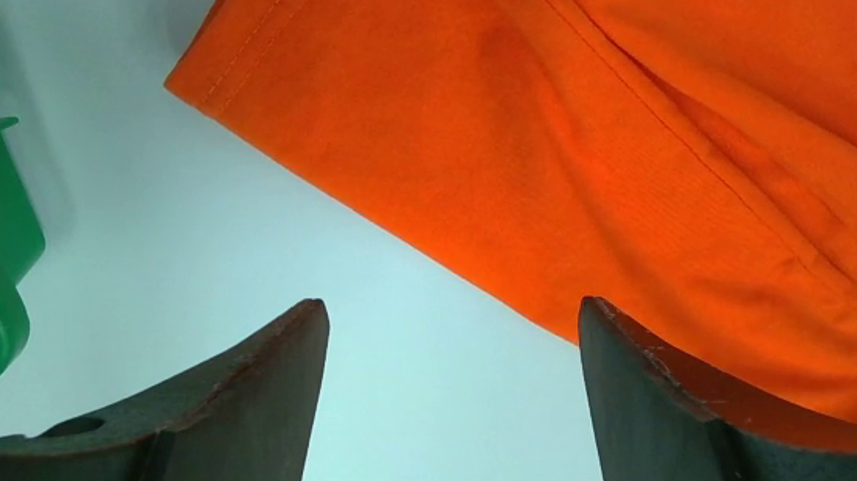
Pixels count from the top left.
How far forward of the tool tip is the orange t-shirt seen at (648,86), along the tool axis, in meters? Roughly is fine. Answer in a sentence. Ignoring sideways offset, the orange t-shirt seen at (648,86) is ahead of the fingertips along the tool axis by 0.10 meters.
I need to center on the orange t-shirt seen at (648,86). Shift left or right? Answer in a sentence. The orange t-shirt seen at (648,86) is positioned to the gripper's right.
